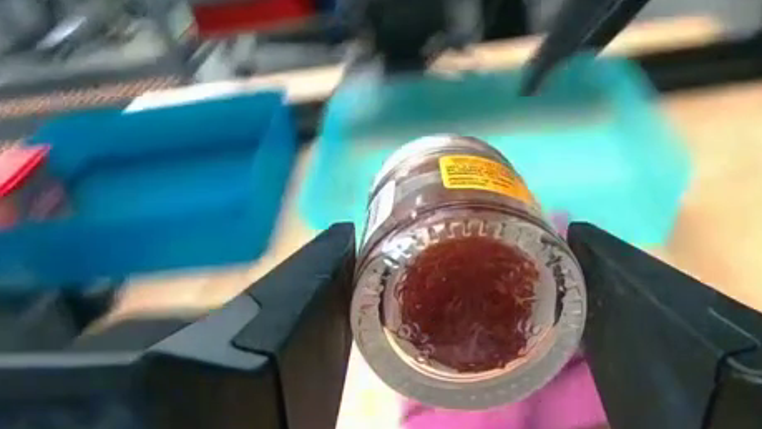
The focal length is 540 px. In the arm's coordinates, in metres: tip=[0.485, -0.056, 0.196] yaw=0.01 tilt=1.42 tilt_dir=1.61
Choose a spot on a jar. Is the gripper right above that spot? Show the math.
Jar: at (462, 280)
Where the gripper would land: (462, 255)
Error right in the picture ≈ 0.000 m
Error up in the picture ≈ -0.021 m
Picture right, in the arm's axes = (cos(yaw), sin(yaw)) = (cos(0.01), sin(0.01)) = (1.000, 0.010)
Picture up, in the arm's axes = (-sin(yaw), cos(yaw)) = (-0.010, 1.000)
Move = error right * picture right + error up * picture up = 0.000 * (1.000, 0.010) + (-0.021) * (-0.010, 1.000) = (0.000, -0.021) m
New position = tip + move = (0.485, -0.056) + (0.000, -0.021) = (0.485, -0.077) m
Distance to move = sqrt(0.000^2 + (-0.021)^2) = 0.021 m
Lined up (within 0.02 m)? 0.021 >= 0.02, so no
